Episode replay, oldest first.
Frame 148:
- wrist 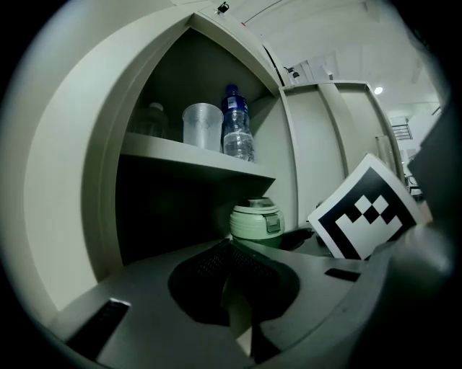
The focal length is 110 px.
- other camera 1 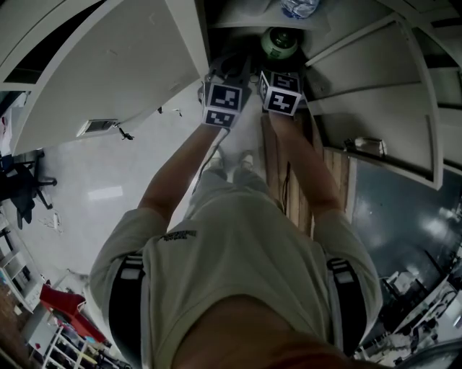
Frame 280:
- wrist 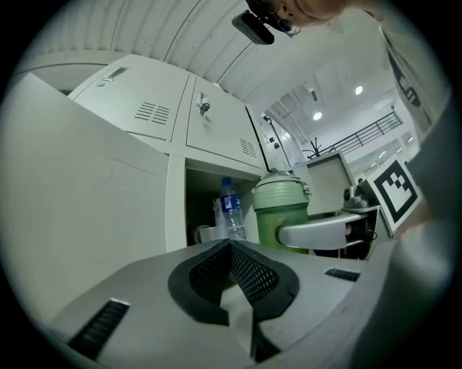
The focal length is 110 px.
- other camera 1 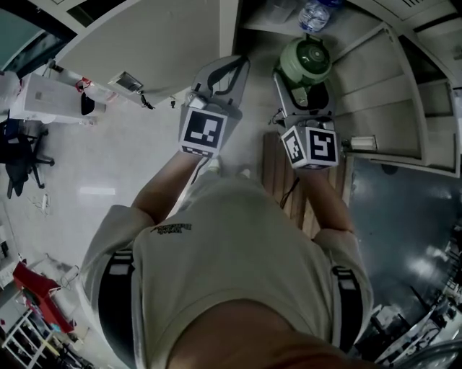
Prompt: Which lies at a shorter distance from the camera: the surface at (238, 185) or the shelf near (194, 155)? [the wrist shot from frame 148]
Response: The shelf near (194, 155), it seems.

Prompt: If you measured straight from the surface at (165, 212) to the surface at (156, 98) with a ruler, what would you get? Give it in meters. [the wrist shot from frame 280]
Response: That's roughly 0.274 metres.

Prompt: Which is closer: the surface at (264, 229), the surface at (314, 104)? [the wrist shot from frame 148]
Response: That's the surface at (264, 229).

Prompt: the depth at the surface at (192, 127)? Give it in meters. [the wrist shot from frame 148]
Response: It's roughly 0.135 metres from the lens.

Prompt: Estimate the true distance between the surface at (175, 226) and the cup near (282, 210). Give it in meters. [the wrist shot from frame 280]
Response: 0.152 metres or so.

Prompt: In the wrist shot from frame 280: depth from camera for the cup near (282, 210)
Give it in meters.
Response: Around 0.128 metres.

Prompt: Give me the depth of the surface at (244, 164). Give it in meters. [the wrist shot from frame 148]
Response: Close to 0.165 metres.

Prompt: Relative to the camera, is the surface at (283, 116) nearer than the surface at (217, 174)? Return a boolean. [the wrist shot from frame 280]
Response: false

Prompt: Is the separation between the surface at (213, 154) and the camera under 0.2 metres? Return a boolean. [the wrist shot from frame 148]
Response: true

